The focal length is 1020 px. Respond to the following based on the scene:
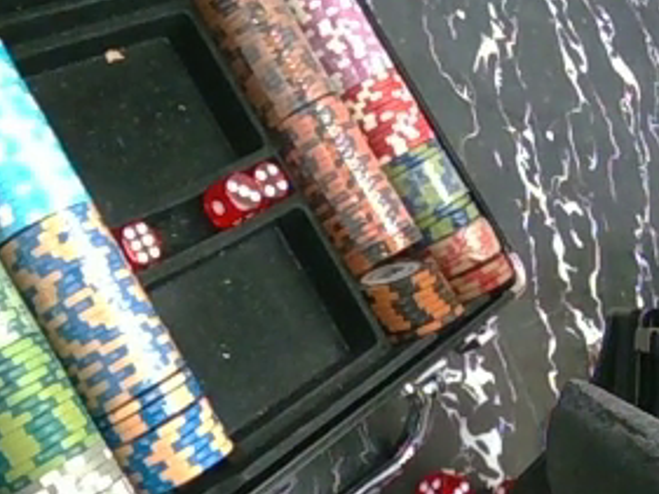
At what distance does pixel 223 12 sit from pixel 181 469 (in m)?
0.203

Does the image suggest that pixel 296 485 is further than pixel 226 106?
No

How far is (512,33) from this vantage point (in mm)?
644

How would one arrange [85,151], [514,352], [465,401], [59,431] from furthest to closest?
[514,352]
[465,401]
[85,151]
[59,431]

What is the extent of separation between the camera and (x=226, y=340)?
0.410 m

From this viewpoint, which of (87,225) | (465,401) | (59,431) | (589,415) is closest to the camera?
(589,415)

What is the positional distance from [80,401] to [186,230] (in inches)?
4.27

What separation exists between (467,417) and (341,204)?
0.130m

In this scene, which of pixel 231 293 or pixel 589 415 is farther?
pixel 231 293

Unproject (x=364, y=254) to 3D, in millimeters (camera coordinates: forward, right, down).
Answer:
(437, 14, 3)

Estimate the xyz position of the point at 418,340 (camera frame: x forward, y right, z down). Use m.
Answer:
(0.429, 0.036, 0.040)

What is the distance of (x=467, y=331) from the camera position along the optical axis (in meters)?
0.460

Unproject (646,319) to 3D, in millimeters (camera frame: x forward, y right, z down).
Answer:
(400, 121, 28)

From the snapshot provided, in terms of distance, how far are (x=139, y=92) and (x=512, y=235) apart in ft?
0.775

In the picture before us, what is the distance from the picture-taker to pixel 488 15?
2.082 feet

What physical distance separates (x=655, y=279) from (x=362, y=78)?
0.274m

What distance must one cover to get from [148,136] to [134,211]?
37mm

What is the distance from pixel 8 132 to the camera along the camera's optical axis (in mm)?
336

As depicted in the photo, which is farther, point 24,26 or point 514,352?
point 514,352

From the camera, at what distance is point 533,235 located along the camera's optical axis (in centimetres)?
57.9

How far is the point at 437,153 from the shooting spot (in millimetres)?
474

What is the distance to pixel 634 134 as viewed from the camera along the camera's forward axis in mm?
691

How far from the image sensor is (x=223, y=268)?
0.423 m
